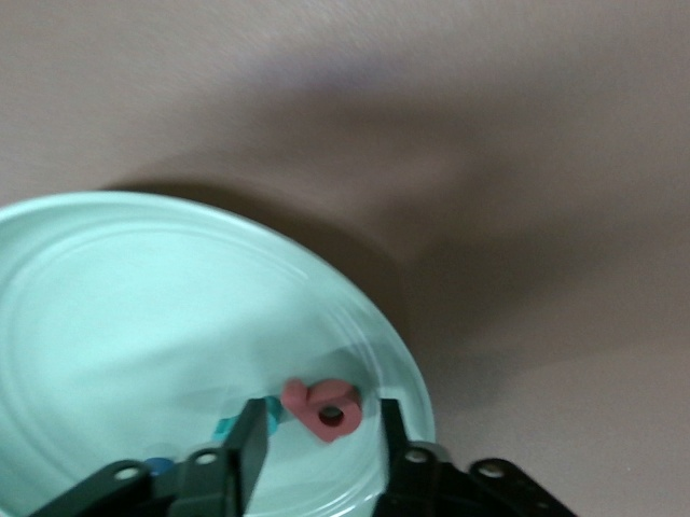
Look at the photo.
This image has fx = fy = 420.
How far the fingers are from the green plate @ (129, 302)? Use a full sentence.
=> The green plate @ (129, 302) sits 8.7 cm from the gripper's fingertips.
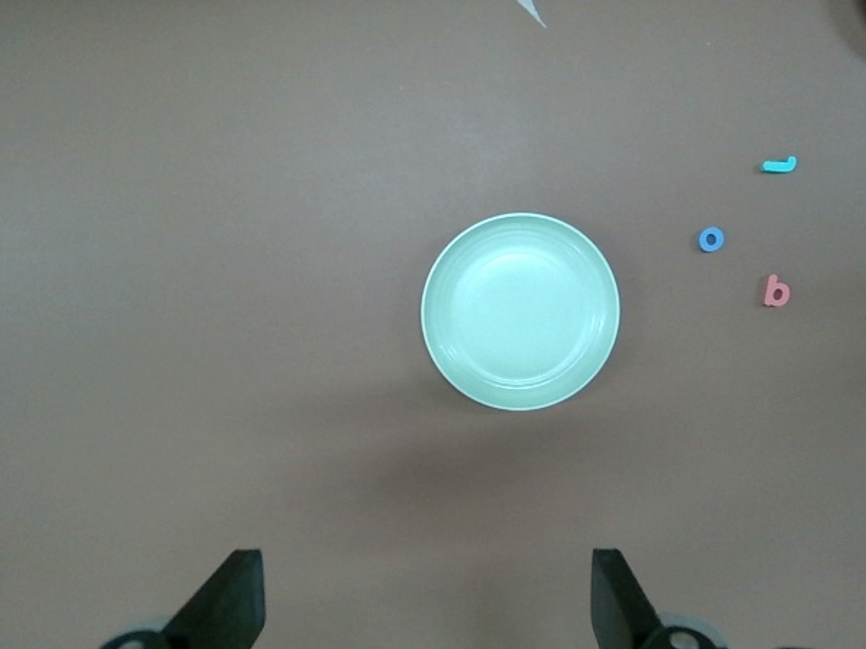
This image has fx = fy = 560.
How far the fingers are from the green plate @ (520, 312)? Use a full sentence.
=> The green plate @ (520, 312) sits 42.8 cm from the gripper's fingertips.
